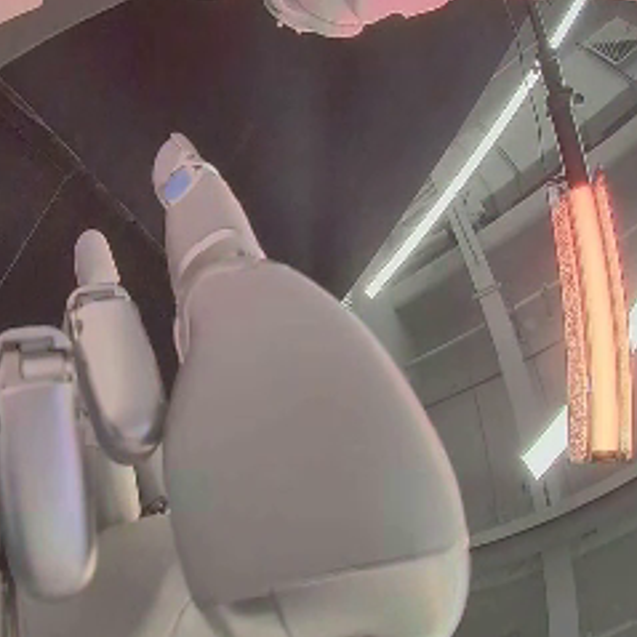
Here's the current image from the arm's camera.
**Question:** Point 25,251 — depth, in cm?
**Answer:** 60.9

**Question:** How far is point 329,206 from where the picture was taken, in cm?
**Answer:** 131.2

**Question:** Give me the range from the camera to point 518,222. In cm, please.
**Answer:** 295.8

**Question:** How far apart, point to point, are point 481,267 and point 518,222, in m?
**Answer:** 0.694

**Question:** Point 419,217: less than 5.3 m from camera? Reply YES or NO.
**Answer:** YES

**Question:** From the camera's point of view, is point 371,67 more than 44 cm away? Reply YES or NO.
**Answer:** YES

